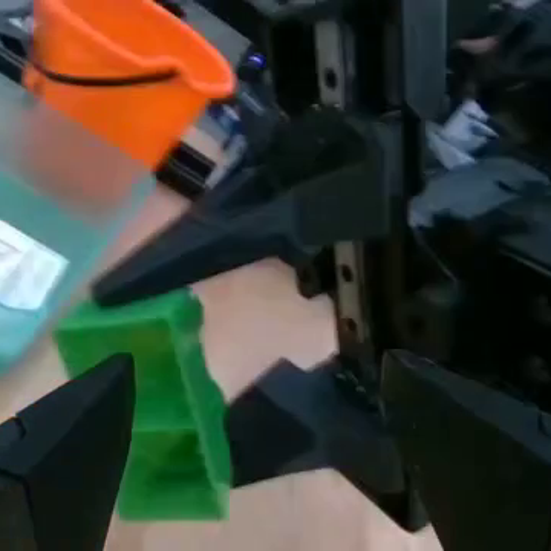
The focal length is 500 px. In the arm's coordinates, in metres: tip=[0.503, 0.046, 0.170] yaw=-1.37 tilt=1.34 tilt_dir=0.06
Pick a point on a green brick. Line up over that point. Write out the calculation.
Green brick: pixel (179, 472)
Spot straight below the gripper: (191, 438)
Error right in the image: about 0.005 m (measured parallel to the ground, though from here the point appears left of the landing spot)
Error up in the image: about 0.002 m
Image right, in the arm's axes = (cos(yaw), sin(yaw)) = (cos(-1.37), sin(-1.37)) = (0.199, -0.980)
Image up, in the arm's axes = (-sin(yaw), cos(yaw)) = (0.980, 0.199)
Move = error right * image right + error up * image up = 0.005 * (0.199, -0.980) + 0.002 * (0.980, 0.199) = (0.003, -0.005) m
Goal = tip + move = (0.503, 0.046) + (0.003, -0.005) = (0.506, 0.041) m
Length of the move = sqrt(0.003^2 + (-0.005)^2) = 0.006 m
Lined up before moving (within 0.02 m)? 0.006 < 0.02, so yes
